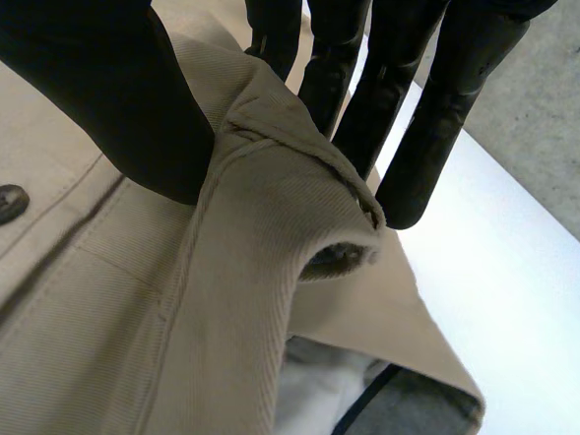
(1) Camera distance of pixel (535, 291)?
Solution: It's about 42.9 centimetres away.
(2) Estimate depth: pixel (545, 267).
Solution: Roughly 45.6 centimetres.
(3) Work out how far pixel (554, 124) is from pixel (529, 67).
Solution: 8.1 centimetres or so.
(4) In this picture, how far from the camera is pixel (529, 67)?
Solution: Somewhere near 50.5 centimetres.
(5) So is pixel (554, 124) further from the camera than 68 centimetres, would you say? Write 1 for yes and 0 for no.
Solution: 0
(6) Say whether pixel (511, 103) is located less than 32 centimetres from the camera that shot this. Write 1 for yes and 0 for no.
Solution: 0
